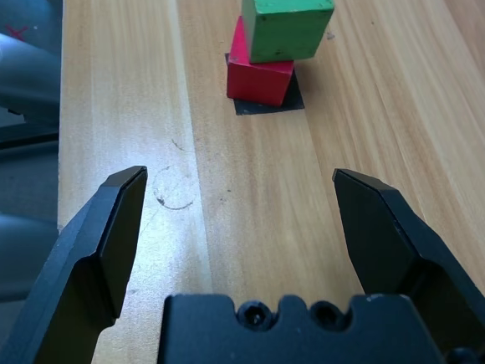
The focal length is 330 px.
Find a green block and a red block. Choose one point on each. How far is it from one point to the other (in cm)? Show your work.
Green block: at (287, 3), depth ≈ 17.3 cm
Red block: at (262, 83), depth ≈ 21.8 cm
Offset across the image ≈ 3.2 cm
Depth offset = 21.8 − 17.3 = 4.5 cm
Straight-line distance = √(offset across the image² + depth offset²) = √(3.2² + 4.5²) = 5.5 cm
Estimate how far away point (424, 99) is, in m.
0.238
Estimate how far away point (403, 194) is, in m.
0.212
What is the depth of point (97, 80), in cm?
24.7
